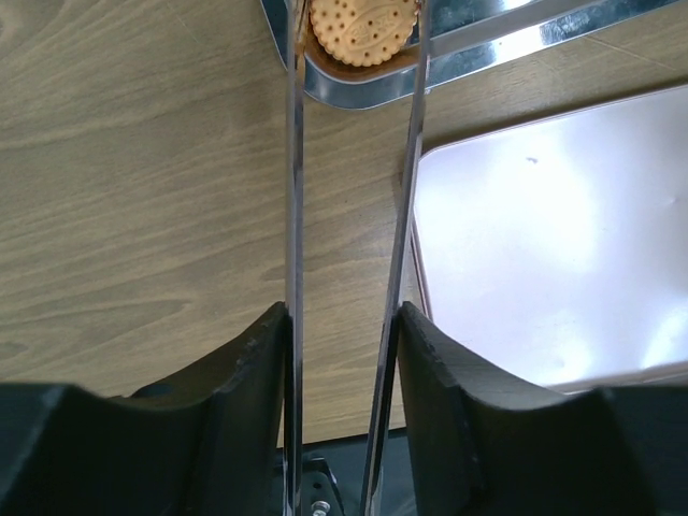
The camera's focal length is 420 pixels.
For this frame, decide whether the end effector is aligned with the tan-orange cookie at (362, 30) to within 0.023 m.
No.
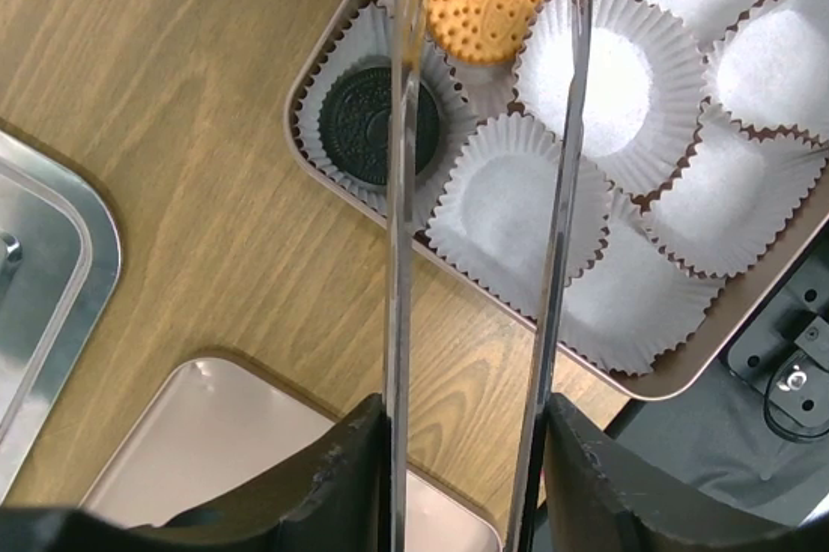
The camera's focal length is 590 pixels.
For this frame, decide whether the end effector is aligned with the orange cookie at (482, 8) to within 0.018 m.
No.
